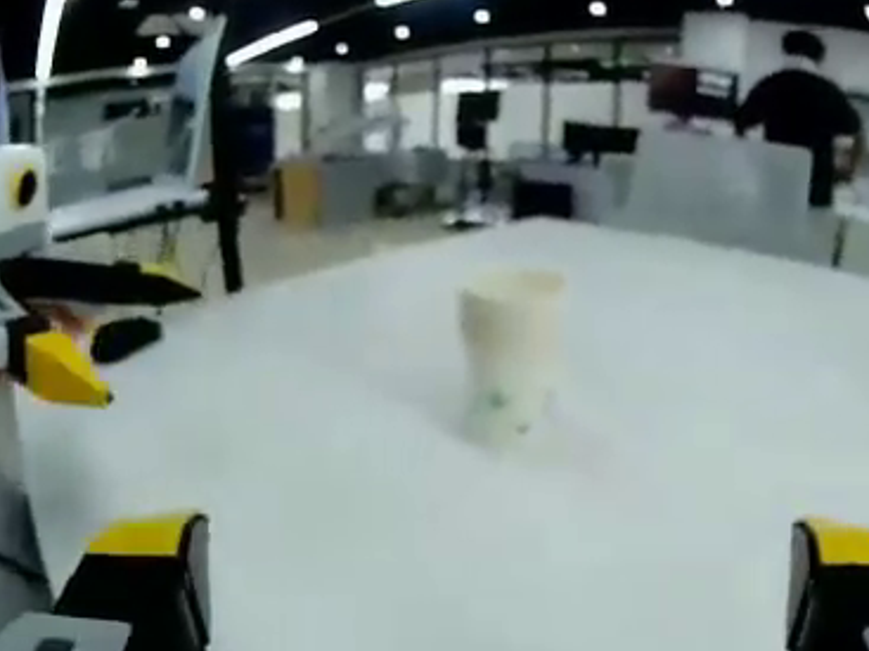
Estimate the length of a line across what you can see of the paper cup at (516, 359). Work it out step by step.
Actual size ~ 6.1 cm
Opposite edges: (467, 359), (559, 359)
Size in the image = 559 - 467 = 92 px
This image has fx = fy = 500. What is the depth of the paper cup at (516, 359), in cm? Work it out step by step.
Depth = focal length * actual size / size in the image = 500 * 6.1 / 92 = 33.2 cm
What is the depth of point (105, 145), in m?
4.65
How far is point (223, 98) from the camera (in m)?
0.69
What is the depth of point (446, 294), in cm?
67.9
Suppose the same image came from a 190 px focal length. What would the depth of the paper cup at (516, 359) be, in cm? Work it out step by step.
Depth = focal length * actual size / size in the image = 190 * 6.1 / 92 = 12.6 cm
